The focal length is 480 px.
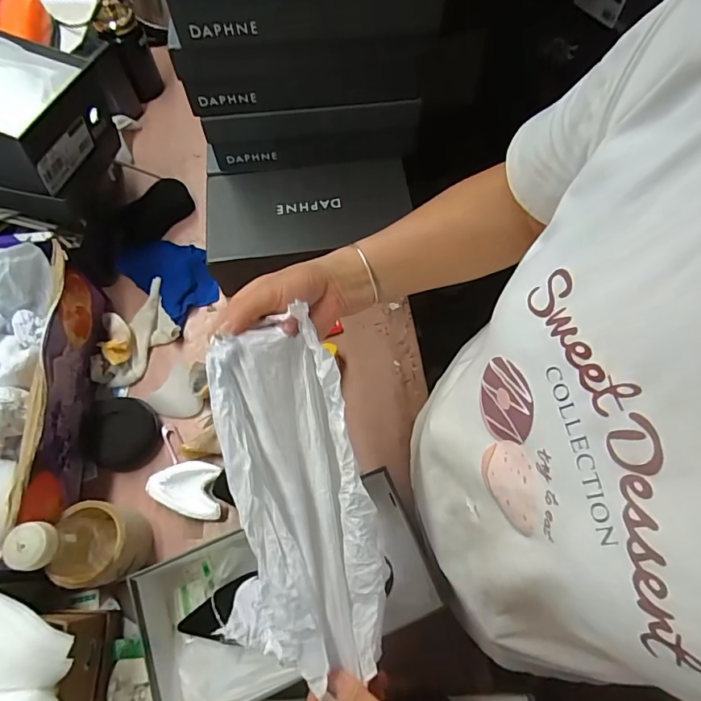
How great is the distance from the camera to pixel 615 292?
231 mm

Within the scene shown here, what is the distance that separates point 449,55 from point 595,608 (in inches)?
48.63

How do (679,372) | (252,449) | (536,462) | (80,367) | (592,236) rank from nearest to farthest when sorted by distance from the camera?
(679,372) < (592,236) < (536,462) < (252,449) < (80,367)

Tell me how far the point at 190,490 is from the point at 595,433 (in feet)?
1.64

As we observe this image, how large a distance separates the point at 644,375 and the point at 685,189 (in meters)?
0.09

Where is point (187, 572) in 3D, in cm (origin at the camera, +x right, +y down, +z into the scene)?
(-19.6, 26.7, 57.3)

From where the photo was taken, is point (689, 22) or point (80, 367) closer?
point (689, 22)

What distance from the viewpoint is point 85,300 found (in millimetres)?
648

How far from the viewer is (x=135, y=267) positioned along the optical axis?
2.392 ft

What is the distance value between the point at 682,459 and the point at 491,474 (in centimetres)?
13.1

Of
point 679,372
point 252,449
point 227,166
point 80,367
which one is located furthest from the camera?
point 227,166

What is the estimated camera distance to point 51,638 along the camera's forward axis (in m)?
0.43

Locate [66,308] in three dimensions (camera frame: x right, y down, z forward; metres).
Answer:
(-0.363, -0.054, 0.609)

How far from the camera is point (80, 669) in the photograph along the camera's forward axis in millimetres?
486

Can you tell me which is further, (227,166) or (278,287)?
(227,166)

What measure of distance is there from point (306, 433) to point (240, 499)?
70mm

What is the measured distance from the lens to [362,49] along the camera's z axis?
57.3 centimetres

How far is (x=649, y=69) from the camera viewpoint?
0.23 m

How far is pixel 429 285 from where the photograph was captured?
44.1cm

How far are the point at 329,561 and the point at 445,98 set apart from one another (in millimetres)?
1261

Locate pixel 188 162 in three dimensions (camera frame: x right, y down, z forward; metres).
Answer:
(-0.280, -0.324, 0.821)

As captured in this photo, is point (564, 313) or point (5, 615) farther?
point (5, 615)

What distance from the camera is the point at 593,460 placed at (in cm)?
24.1
